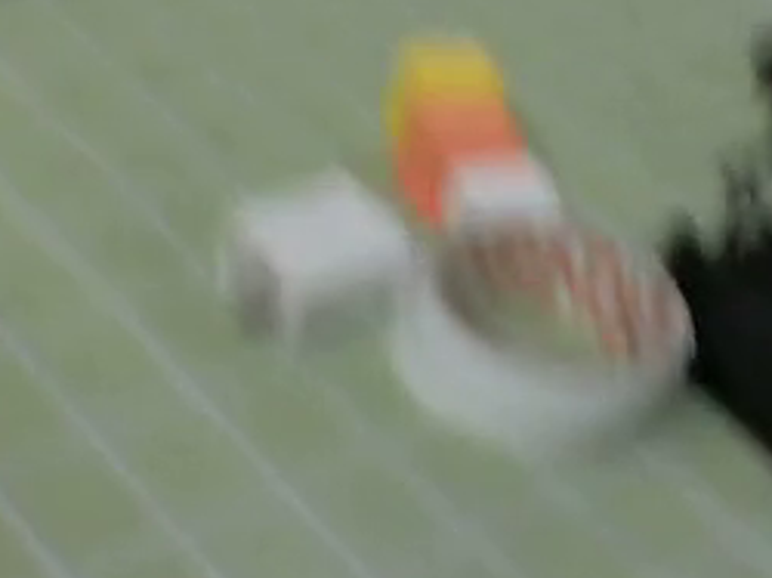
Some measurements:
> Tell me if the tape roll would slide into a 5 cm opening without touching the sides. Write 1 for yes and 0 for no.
0
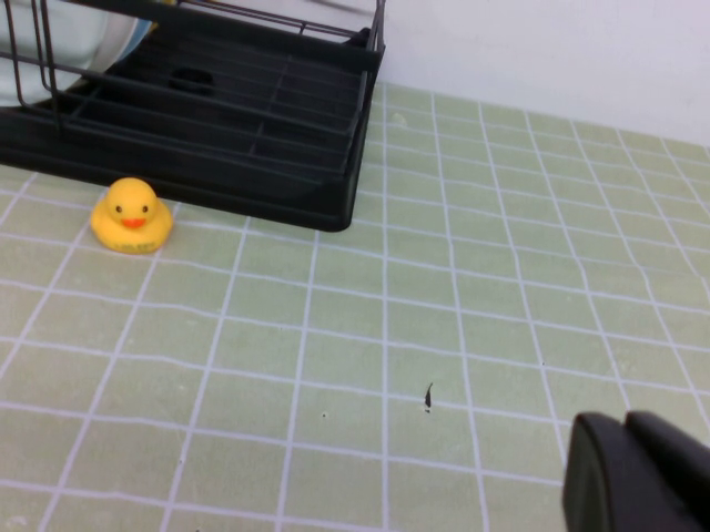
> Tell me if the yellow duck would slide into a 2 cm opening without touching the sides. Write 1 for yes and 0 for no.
0
